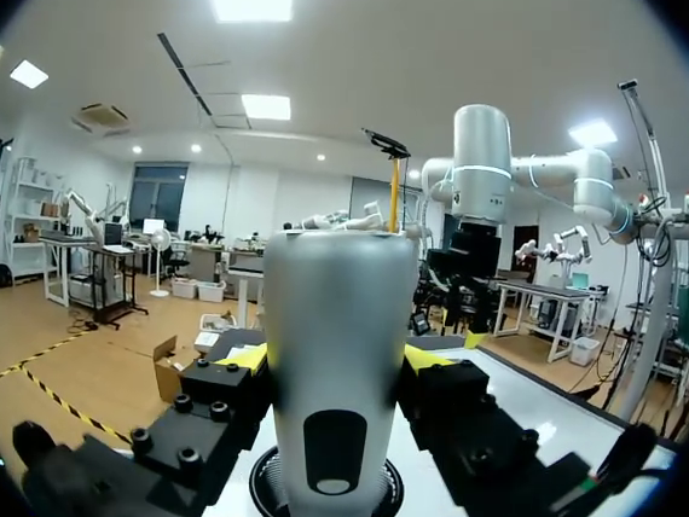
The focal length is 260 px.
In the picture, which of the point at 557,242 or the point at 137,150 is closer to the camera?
the point at 557,242

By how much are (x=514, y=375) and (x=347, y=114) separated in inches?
125.45

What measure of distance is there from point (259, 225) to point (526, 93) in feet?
15.564

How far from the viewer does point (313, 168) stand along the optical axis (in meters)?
4.945

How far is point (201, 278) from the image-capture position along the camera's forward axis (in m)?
3.566

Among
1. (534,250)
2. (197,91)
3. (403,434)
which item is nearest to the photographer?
(403,434)

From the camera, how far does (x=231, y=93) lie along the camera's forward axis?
2.288 m

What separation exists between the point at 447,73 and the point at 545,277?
5.240 meters

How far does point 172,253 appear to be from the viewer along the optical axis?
402.2 centimetres

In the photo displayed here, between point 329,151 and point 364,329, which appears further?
point 329,151

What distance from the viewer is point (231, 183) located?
4706 millimetres

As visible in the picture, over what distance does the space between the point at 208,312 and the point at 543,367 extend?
3.894 metres

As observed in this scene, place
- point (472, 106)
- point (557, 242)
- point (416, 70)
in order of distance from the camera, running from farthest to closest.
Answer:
1. point (557, 242)
2. point (416, 70)
3. point (472, 106)

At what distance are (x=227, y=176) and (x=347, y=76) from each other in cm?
361.6

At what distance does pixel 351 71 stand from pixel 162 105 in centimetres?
247.6

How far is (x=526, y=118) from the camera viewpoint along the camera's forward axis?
1.995 m

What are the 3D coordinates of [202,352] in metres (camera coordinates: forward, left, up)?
(1.332, 0.874, -0.586)

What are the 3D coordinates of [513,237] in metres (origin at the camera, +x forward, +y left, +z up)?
(5.489, -4.305, 0.519)

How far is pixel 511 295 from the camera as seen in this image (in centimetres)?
536.2

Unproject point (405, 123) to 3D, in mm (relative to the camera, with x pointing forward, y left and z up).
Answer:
(2894, -793, 1725)

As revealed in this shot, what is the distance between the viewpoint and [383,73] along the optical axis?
1897mm

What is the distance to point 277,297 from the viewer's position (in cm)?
8.2

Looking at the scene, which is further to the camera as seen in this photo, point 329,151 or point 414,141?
point 329,151
